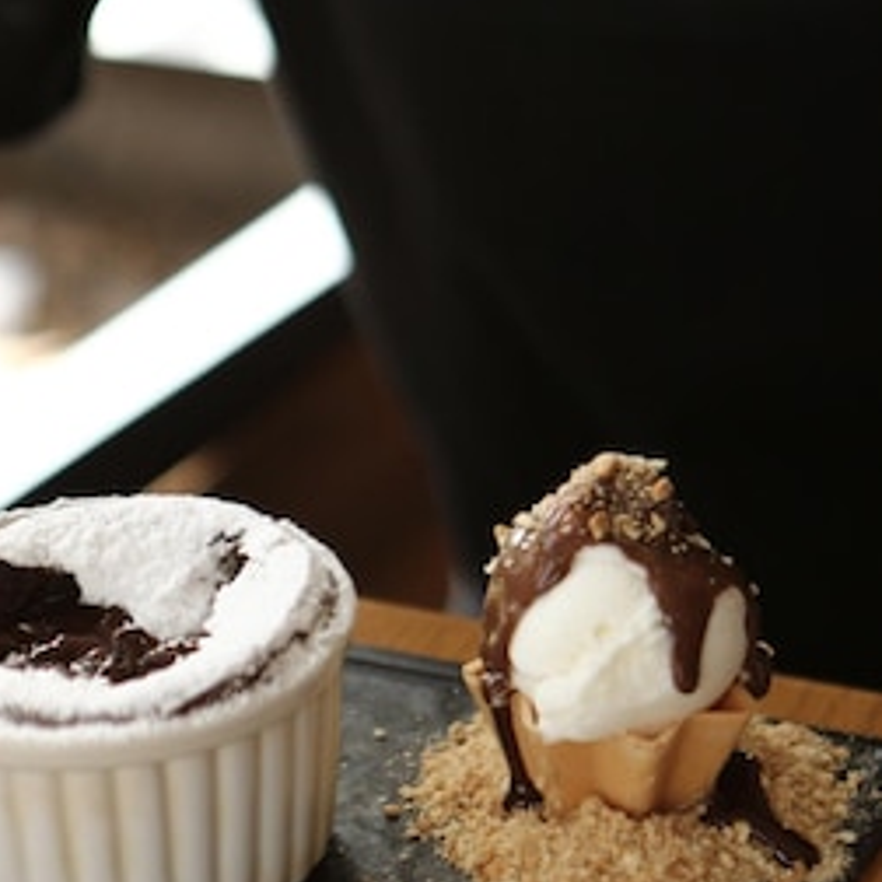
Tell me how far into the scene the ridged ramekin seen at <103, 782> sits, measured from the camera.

87.6 centimetres

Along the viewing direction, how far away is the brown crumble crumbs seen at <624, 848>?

90.2 centimetres

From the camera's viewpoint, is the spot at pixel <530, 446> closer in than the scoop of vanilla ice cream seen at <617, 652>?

nope

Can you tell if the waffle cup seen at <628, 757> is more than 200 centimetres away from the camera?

nope

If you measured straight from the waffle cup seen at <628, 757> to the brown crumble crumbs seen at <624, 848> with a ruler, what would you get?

1.8 centimetres

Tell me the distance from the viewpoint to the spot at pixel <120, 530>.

92.8 centimetres

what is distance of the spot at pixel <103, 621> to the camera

91.0 centimetres

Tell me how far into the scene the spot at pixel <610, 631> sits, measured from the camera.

89.7 centimetres

